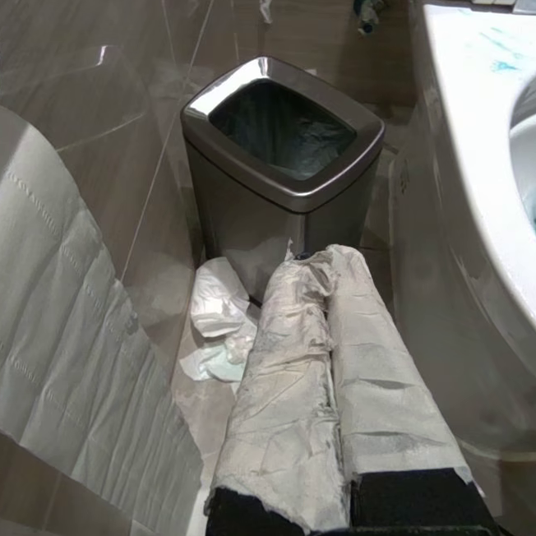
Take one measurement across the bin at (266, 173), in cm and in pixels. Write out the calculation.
True size ≈ 27.3 cm
Opposite edges: (199, 213), (371, 112)
Apparent size = sqrt((371 - 199)^2 + (213 - 112)^2) = 199 px
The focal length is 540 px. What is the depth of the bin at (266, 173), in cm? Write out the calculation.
Depth = focal length * true size / apparent size = 540 * 27.3 / 199 = 74.1 cm
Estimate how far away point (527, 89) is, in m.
0.51
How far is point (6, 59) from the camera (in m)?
0.32
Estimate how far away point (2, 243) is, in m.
0.18
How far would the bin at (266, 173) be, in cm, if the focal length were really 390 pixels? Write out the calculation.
Depth = focal length * true size / apparent size = 390 * 27.3 / 199 = 53.5 cm
